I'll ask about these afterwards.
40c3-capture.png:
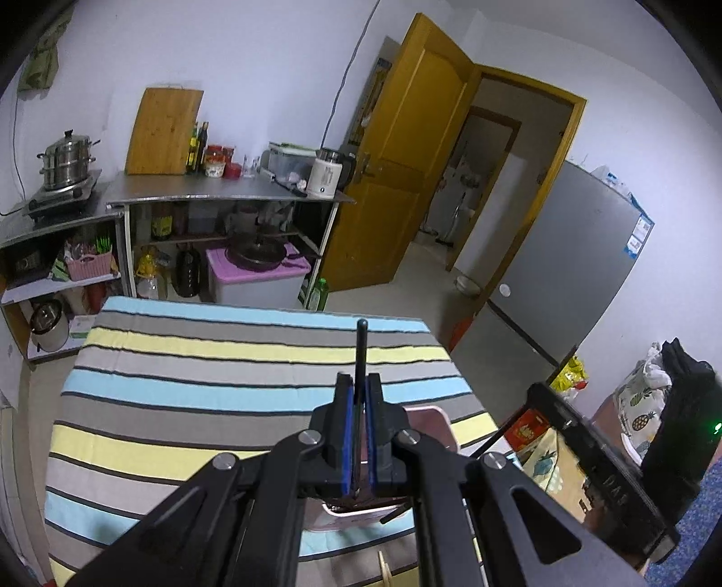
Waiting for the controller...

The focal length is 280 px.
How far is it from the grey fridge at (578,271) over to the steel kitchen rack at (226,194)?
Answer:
4.8 feet
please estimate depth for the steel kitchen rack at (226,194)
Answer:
3.1 feet
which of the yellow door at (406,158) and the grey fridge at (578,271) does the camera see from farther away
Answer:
The yellow door
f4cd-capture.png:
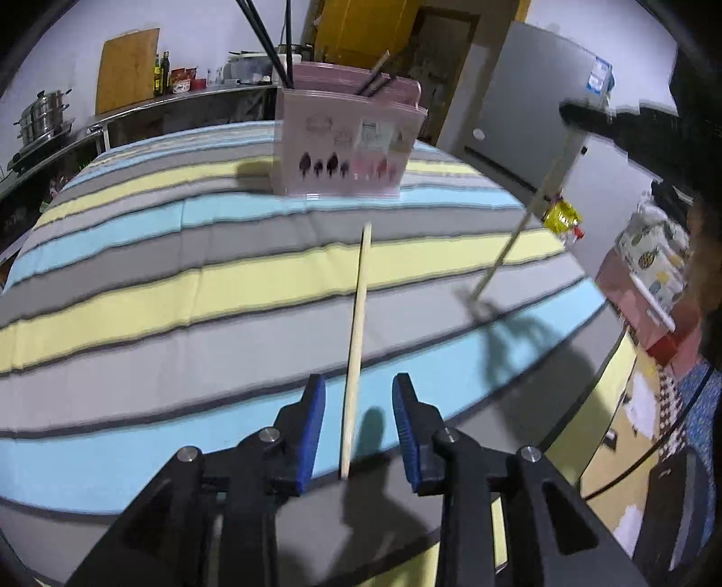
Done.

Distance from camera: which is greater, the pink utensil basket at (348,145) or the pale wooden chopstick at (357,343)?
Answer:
The pink utensil basket
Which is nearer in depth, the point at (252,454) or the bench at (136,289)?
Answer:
The point at (252,454)
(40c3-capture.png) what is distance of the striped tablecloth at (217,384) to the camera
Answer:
1.2 feet
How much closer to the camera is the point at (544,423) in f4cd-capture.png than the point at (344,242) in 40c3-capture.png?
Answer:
5.1 feet
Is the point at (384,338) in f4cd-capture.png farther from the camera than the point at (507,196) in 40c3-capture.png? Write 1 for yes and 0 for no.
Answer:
0
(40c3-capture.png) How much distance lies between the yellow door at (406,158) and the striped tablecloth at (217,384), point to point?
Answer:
5.5 feet
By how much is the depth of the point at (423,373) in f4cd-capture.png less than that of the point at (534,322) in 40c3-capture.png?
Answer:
2.9 feet
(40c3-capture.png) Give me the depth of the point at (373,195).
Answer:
5.2 feet
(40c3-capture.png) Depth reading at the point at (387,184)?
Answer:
5.2 feet
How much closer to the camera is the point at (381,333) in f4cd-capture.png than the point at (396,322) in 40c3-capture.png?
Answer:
1.6 feet
